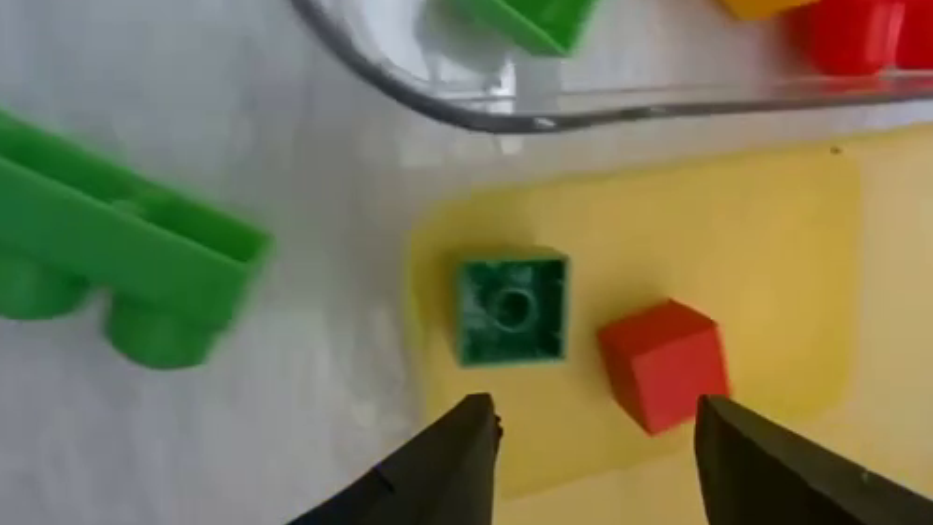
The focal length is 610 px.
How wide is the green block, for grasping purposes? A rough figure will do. approximately 3 centimetres
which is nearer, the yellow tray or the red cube the red cube
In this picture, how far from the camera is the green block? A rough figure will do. approximately 19 centimetres
